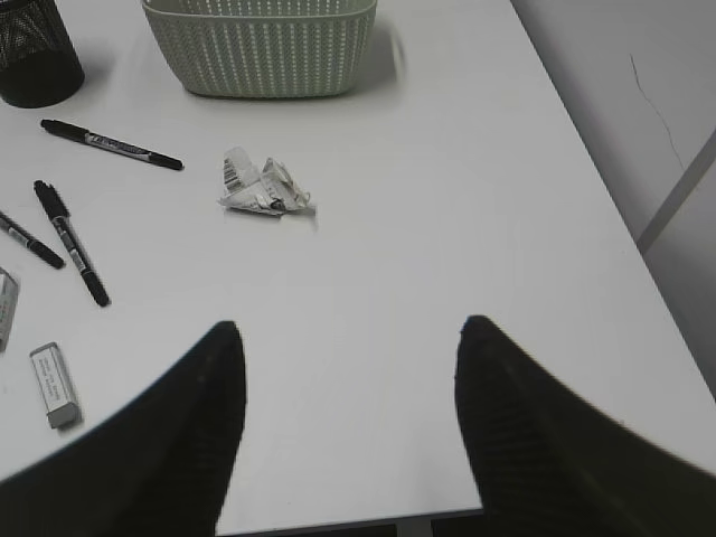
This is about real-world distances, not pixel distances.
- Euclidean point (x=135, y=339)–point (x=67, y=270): 83 mm
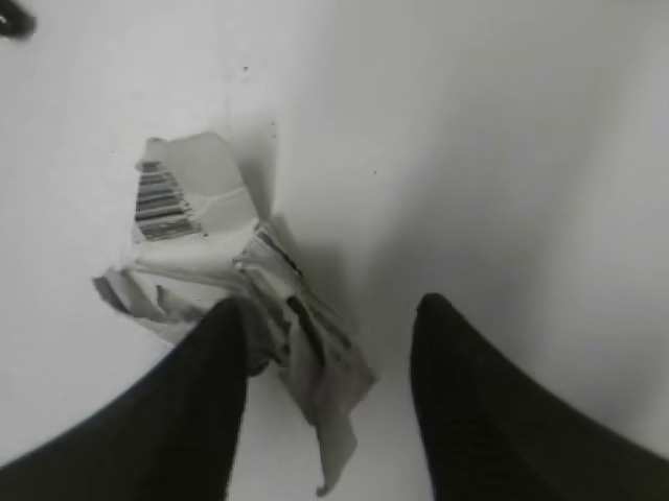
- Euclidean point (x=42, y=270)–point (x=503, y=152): 129 mm
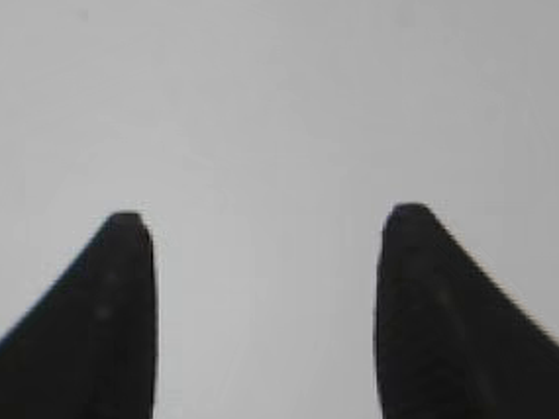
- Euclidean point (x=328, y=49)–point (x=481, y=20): 72 mm
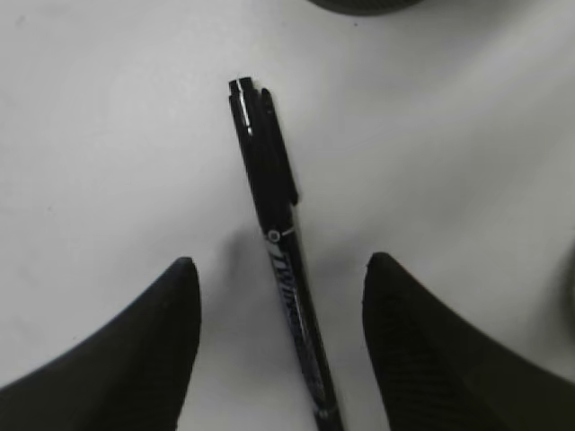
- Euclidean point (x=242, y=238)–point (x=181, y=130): 36 mm
